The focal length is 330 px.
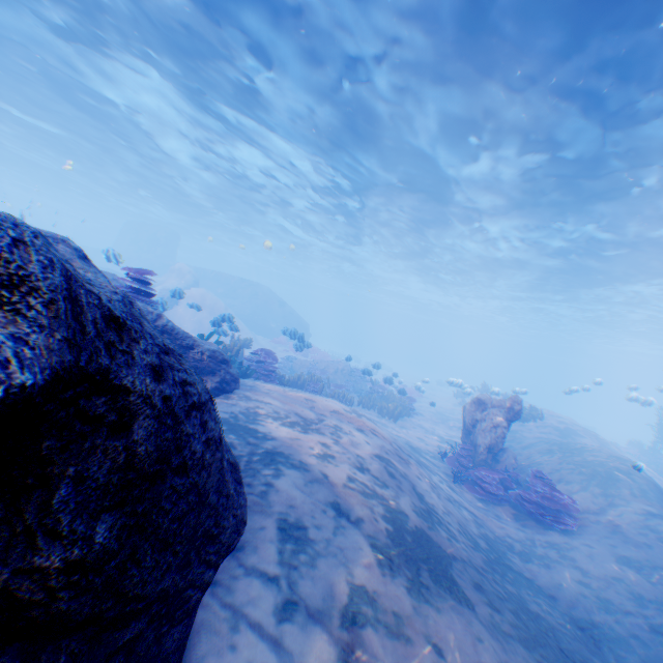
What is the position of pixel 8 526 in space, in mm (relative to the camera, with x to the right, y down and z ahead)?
(-1082, 655, 1111)

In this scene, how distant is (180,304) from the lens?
24250 mm

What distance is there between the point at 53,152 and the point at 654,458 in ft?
178

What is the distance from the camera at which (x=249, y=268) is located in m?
79.9

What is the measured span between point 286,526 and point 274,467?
965 mm

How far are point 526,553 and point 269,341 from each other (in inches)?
963

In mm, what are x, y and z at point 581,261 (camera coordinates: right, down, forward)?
(17629, -4927, 23359)

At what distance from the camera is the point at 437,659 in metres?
2.85

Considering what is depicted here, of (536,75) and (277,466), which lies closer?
(277,466)

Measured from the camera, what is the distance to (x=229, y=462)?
2.80 meters

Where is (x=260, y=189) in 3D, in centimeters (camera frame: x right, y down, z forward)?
(-552, -1108, 2578)

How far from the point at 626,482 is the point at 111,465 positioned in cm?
1276

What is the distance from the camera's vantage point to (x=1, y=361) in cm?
93

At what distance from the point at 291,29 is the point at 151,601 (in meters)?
14.5

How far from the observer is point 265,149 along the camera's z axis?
19.3 meters

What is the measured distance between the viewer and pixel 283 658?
8.02ft

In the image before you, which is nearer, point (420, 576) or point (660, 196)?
point (420, 576)

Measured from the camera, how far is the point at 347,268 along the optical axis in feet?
158

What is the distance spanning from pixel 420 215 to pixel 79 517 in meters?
24.4

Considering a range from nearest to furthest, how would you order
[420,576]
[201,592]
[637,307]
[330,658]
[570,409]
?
[201,592], [330,658], [420,576], [637,307], [570,409]

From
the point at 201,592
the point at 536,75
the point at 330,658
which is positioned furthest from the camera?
the point at 536,75

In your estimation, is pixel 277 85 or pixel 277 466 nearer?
pixel 277 466

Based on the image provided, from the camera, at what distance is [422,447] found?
12789mm
